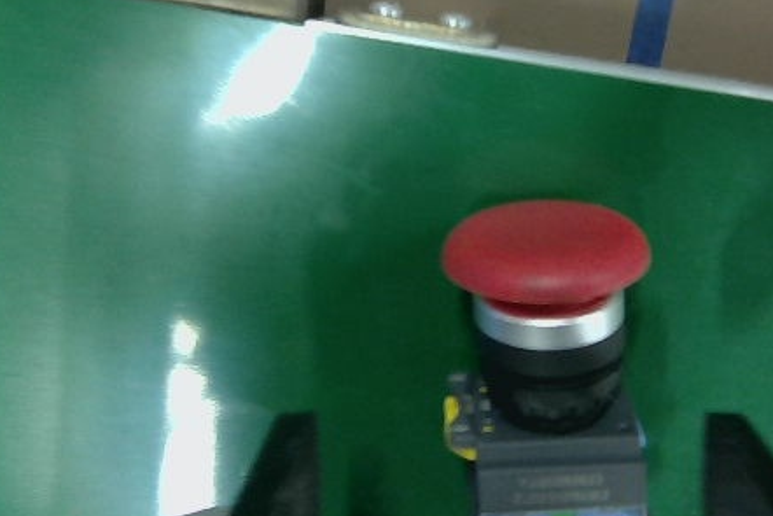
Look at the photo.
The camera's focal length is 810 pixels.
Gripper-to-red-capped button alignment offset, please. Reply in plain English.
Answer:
Jog 0.7 cm to the right and 3.6 cm up.
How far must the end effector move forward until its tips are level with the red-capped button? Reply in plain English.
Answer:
The red-capped button is 0.8 cm ahead.
